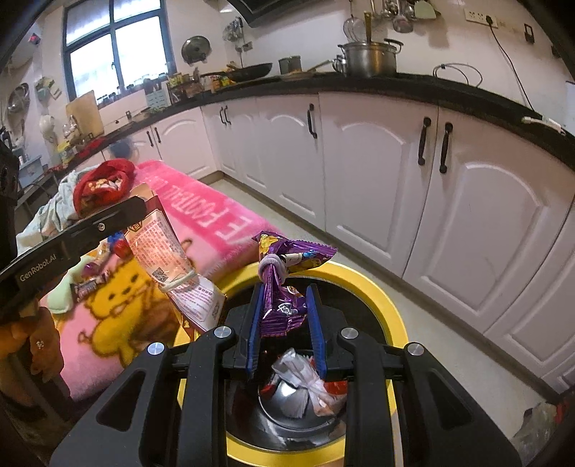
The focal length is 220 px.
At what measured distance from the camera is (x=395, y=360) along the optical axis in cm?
6.5

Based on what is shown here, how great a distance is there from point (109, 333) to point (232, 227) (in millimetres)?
231

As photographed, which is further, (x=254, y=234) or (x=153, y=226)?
(x=254, y=234)

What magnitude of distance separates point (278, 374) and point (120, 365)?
28.7 centimetres

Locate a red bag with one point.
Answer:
[104,183]

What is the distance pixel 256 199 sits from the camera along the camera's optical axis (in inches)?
56.62

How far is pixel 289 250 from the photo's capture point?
136 millimetres

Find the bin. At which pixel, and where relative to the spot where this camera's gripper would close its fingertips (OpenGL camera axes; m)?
(392, 313), offset (0.121, -0.052, -0.092)

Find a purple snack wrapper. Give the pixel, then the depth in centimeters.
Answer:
(276, 308), 10.6 centimeters

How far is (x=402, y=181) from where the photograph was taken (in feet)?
1.766

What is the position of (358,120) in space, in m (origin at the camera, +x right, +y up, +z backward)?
(0.209, 0.331, -0.543)

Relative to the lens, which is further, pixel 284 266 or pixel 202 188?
pixel 202 188

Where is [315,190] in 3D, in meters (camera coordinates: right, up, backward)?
(0.122, 0.188, -0.888)

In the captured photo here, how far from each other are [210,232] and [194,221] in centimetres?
5.2

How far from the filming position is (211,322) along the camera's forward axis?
5.90 inches

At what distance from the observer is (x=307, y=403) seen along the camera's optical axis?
13.00 inches

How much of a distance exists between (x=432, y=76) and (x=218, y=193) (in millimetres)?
945

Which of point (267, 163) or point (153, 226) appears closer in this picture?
point (153, 226)

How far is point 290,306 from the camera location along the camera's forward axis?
0.107 meters

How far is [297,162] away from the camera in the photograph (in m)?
0.891
